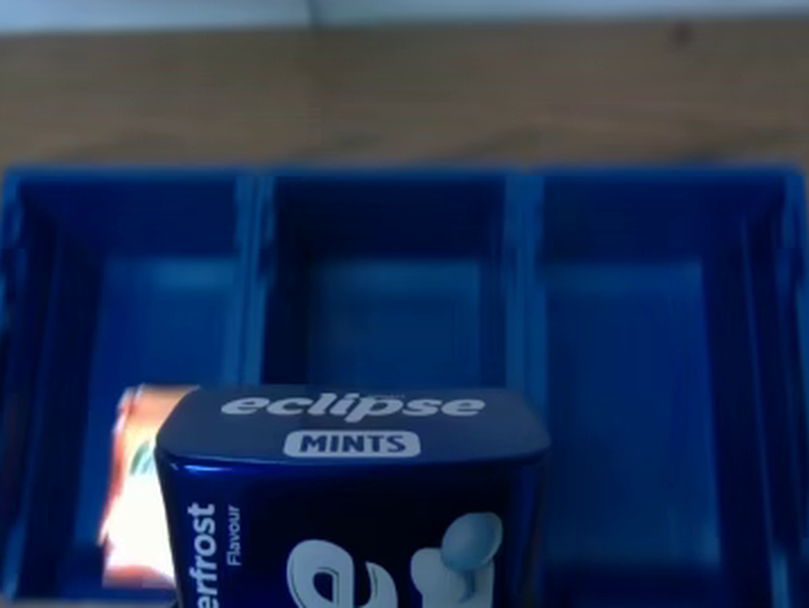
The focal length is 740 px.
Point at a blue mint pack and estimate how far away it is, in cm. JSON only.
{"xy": [349, 493], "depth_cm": 6.0}
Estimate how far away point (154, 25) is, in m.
0.378
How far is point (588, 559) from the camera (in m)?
0.311
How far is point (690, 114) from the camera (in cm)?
35.7
